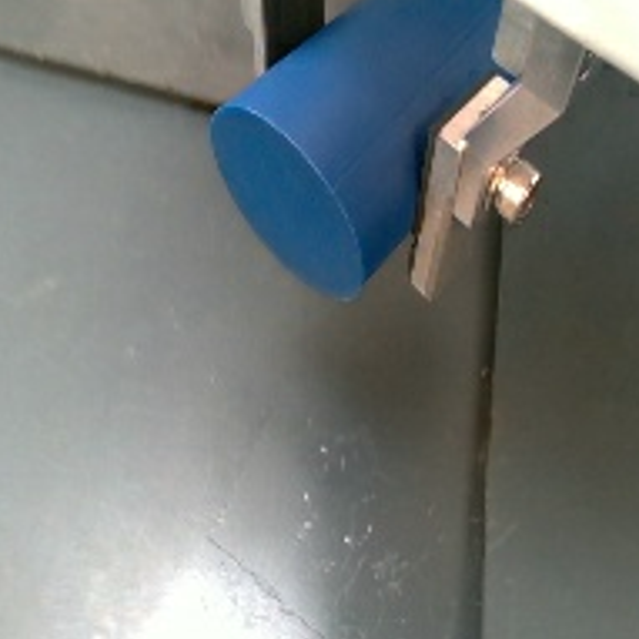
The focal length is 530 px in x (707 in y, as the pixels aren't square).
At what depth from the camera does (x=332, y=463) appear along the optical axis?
0.586 ft

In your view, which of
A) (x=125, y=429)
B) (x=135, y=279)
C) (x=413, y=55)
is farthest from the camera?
(x=135, y=279)

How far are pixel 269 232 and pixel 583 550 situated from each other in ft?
0.34

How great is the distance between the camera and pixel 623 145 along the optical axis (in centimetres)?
18.2

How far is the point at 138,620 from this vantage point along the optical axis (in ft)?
0.52

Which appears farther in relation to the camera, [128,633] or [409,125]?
[128,633]

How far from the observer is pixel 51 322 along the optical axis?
0.20 metres

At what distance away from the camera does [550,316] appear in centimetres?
17.6

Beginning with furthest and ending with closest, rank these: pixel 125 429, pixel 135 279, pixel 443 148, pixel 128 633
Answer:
pixel 135 279, pixel 125 429, pixel 128 633, pixel 443 148

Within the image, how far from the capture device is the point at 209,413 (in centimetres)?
18.6

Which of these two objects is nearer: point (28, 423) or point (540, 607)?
point (540, 607)

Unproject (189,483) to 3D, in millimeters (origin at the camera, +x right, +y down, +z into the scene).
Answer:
(-43, 41, 175)

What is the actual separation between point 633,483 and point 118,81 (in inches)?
9.99

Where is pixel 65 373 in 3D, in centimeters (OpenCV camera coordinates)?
(-9.3, 1.5, 19.2)

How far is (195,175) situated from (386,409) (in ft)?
0.39

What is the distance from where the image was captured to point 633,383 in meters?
0.14

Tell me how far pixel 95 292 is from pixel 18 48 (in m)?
0.13

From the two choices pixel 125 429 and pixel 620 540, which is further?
pixel 125 429

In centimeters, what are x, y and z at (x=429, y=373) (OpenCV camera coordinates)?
(4.1, 1.5, 19.4)

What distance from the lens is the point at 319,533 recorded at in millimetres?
169

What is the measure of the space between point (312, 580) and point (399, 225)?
0.290ft

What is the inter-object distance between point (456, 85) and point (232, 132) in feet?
0.19

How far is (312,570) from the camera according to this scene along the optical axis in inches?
6.47
